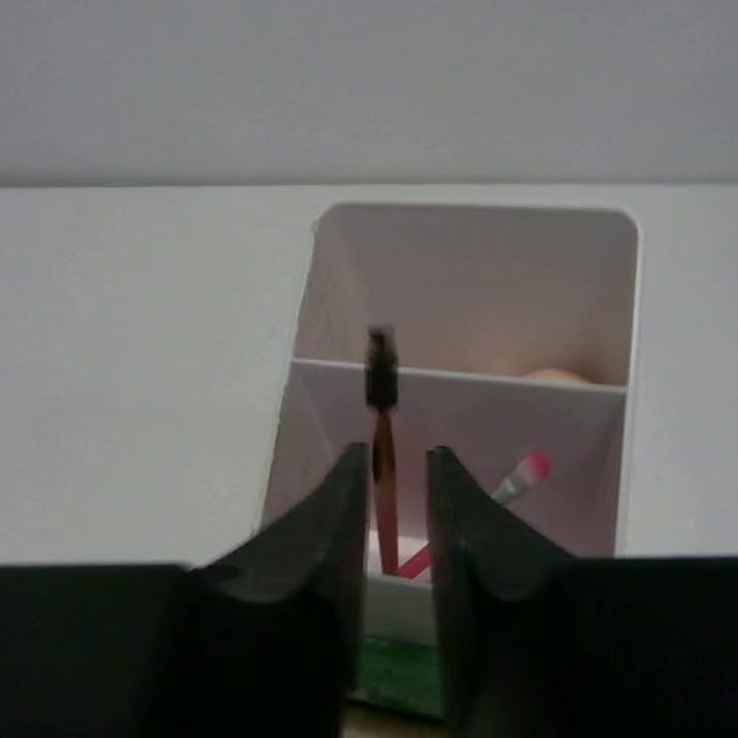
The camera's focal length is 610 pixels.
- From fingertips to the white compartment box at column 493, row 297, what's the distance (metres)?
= 0.076
